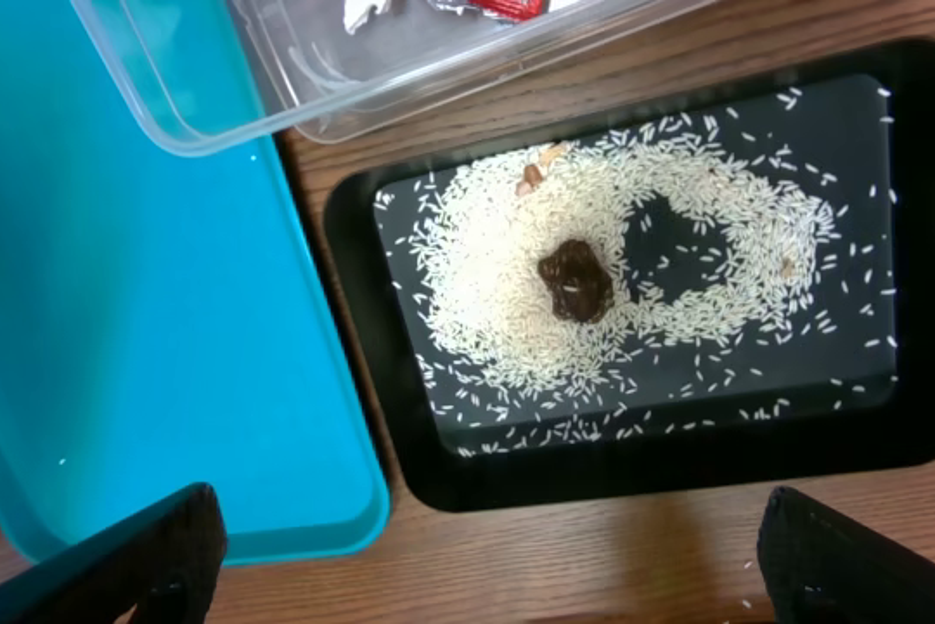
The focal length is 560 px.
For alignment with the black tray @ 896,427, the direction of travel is right.
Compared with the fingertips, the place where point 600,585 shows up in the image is lower.
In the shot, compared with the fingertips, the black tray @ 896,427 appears higher.
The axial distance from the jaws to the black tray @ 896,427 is 16.3 cm.
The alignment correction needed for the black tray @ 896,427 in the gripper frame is 20.6 cm to the right and 10.1 cm down.
